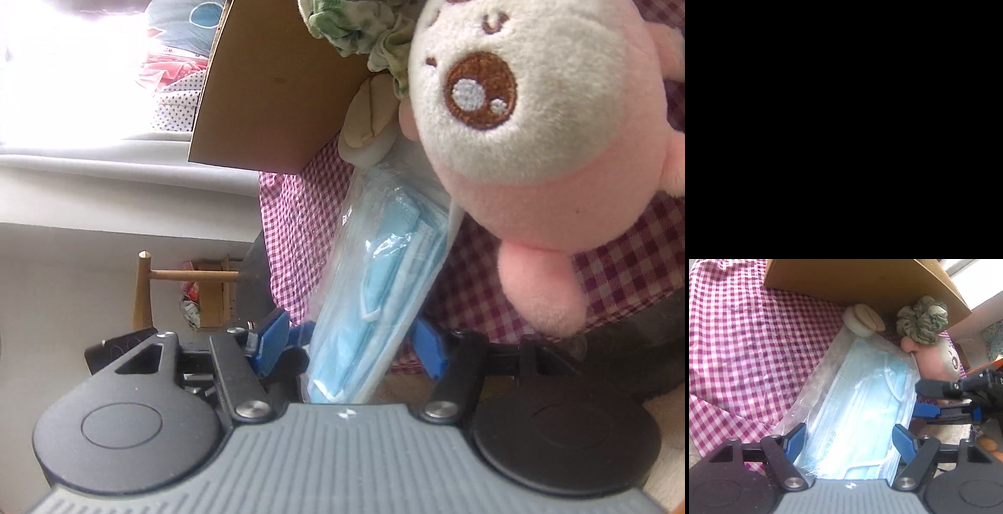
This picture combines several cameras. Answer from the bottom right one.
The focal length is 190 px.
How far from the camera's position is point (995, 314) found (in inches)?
39.28

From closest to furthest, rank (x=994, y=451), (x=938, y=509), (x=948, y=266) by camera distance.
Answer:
(x=938, y=509)
(x=994, y=451)
(x=948, y=266)

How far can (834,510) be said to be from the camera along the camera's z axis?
49mm

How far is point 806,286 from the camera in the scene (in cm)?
22.5

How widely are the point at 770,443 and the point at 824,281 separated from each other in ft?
0.71

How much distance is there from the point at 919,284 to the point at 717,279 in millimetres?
284

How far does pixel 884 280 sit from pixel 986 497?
0.27 m

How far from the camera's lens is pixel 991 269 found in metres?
0.71

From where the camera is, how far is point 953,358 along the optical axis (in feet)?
0.86

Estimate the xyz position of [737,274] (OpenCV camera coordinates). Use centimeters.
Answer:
(-13.3, -13.6, 17.3)

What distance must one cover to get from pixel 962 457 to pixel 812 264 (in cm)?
23.9

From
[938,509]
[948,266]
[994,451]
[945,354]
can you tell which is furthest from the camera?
[948,266]

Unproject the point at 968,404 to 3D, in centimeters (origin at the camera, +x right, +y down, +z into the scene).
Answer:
(16.3, 2.5, 21.5)

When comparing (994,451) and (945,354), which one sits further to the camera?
(945,354)

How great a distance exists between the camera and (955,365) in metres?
0.27

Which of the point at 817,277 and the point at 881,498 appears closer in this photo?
the point at 881,498

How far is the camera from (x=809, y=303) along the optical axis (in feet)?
0.79

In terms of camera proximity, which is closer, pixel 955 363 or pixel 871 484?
pixel 871 484

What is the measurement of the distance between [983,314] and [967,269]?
0.34 metres

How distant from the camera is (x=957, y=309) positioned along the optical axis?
32.3 centimetres

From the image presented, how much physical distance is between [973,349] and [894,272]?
1473 mm

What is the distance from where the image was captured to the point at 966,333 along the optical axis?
1214 mm

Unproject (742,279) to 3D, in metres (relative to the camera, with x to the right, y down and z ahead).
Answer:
(-0.125, -0.127, 0.175)
